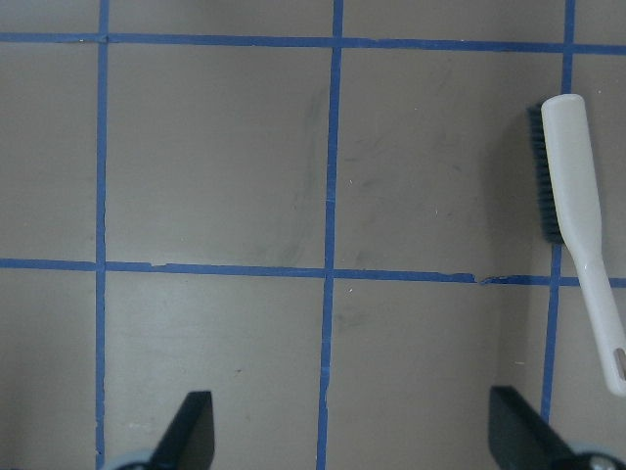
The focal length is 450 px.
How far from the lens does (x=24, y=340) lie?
1.615 ft

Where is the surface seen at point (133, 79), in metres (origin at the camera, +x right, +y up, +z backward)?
(-0.187, 0.162, -0.469)

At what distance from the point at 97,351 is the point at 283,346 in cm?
20.2

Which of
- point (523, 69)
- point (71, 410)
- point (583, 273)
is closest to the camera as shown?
point (583, 273)

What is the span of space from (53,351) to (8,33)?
33.7 centimetres

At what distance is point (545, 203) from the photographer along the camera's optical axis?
1.531ft

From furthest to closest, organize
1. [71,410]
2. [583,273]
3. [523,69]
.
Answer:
[71,410]
[523,69]
[583,273]

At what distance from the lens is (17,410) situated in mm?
499

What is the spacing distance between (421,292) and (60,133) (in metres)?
0.414

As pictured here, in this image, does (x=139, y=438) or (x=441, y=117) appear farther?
(x=139, y=438)

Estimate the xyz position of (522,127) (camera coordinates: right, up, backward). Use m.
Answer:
(0.213, 0.111, -0.464)

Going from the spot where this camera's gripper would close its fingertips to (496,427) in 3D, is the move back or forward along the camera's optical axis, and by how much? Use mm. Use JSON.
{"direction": "back", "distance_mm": 21}

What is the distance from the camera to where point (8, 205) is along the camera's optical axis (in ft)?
1.580

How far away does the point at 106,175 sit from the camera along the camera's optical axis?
47.7 centimetres

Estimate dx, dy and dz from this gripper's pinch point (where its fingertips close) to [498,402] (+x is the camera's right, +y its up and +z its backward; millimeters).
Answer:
(44, 7, 22)

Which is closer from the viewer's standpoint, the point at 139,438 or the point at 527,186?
the point at 527,186

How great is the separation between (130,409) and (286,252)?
24.4 cm

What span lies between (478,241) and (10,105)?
51.0 centimetres

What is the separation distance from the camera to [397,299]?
480 mm

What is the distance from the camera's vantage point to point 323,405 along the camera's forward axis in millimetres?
491

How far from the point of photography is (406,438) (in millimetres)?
491

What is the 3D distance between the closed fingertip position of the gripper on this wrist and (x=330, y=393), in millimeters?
347

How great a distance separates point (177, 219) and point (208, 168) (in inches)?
2.49

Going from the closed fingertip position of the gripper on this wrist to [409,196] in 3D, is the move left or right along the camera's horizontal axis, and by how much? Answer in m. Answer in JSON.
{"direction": "right", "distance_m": 0.087}

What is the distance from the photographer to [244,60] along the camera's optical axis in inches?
18.31

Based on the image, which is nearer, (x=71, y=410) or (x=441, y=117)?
(x=441, y=117)

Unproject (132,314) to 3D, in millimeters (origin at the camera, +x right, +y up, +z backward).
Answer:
(-195, -84, -488)
